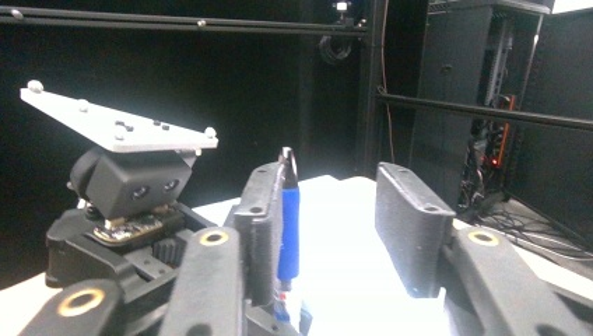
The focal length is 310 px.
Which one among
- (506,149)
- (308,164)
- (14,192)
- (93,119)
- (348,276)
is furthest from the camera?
(506,149)

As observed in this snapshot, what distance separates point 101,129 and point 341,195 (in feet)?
1.70

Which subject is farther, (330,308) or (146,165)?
(330,308)

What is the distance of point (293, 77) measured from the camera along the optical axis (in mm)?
1363

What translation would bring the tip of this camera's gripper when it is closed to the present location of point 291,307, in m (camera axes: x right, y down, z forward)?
(-0.011, 0.055, 0.021)

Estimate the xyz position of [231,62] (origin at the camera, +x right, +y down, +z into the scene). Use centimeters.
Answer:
(-25.3, -41.2, 118.6)

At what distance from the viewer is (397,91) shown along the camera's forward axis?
1.47m

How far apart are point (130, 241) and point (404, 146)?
1.56 m

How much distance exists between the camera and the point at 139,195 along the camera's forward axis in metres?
0.15

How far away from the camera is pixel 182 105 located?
1128mm

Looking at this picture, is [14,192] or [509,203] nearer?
[14,192]

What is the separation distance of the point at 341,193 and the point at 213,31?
2.499 ft

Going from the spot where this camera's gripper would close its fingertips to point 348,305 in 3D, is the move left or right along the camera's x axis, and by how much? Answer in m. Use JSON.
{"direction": "right", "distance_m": 0.050}

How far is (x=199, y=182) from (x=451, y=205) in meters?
1.30

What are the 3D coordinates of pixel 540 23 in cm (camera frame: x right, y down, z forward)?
(133.3, -79.0, 164.8)

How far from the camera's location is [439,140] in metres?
1.54

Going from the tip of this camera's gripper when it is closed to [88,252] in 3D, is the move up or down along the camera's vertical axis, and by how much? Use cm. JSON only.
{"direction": "down", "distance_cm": 3.2}

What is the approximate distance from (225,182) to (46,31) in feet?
2.50

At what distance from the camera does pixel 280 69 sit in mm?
1318

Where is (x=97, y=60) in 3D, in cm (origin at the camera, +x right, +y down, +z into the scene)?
(-62.5, -33.6, 94.8)

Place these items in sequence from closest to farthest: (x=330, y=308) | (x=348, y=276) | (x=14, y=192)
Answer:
1. (x=330, y=308)
2. (x=348, y=276)
3. (x=14, y=192)

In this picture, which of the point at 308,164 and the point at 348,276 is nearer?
the point at 348,276

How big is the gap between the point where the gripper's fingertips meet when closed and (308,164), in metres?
1.44

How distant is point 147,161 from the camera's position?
15.3 centimetres

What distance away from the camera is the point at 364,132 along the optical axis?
157.1 centimetres

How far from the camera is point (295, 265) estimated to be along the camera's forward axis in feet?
0.42

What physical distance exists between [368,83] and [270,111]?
513 mm
